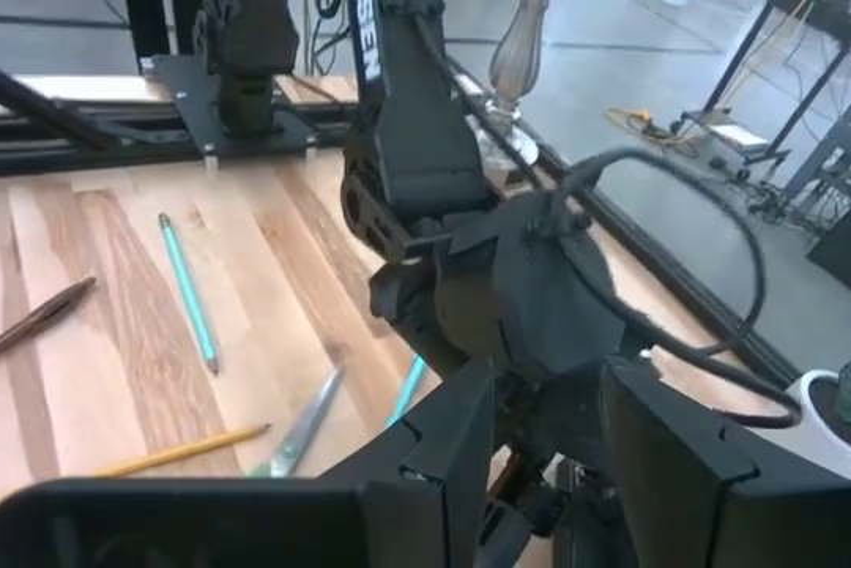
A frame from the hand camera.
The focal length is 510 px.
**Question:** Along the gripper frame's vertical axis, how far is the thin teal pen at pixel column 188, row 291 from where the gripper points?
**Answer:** Down: 9.5 cm.

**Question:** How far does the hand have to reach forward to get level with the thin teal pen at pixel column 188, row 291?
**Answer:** 29.6 cm.

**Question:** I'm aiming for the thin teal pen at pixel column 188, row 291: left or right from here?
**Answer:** Left.

